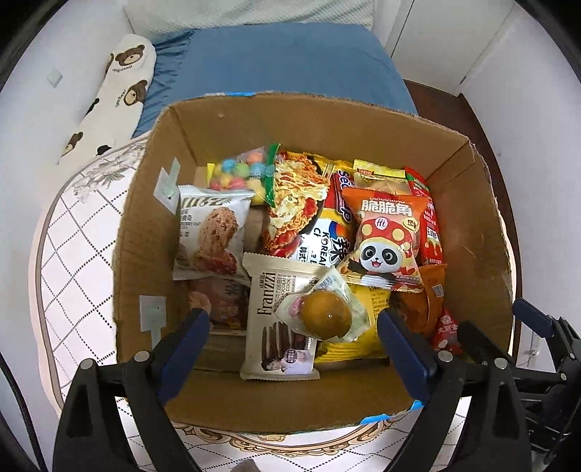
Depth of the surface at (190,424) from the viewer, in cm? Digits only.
10

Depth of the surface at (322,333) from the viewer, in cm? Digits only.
17

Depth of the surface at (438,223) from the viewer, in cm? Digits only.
26

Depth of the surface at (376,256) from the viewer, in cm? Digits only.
18

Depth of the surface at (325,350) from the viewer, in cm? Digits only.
19

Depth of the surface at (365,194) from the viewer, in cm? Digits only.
20

